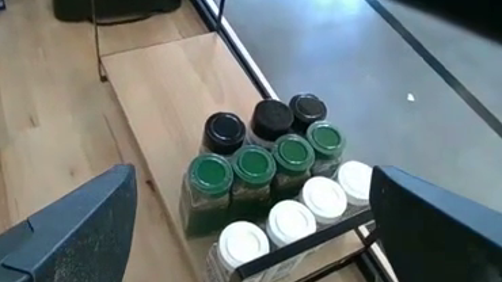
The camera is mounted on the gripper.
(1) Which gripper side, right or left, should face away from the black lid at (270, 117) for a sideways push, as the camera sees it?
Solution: Left
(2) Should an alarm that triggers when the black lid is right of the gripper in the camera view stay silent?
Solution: No
